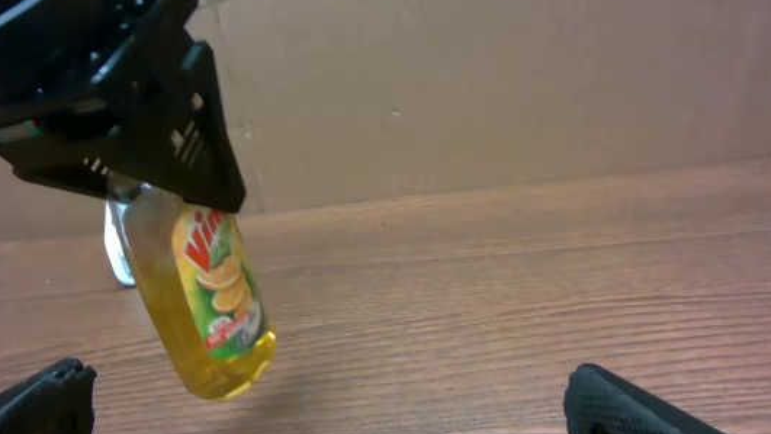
Operator question: is the yellow bottle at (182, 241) to the gripper's left in this view?
[1] Yes [2] No
1
Could you estimate how far the yellow bottle is from the camera?
[1] 5.9 inches [2] 4.2 inches [3] 8.4 inches [4] 12.0 inches
3
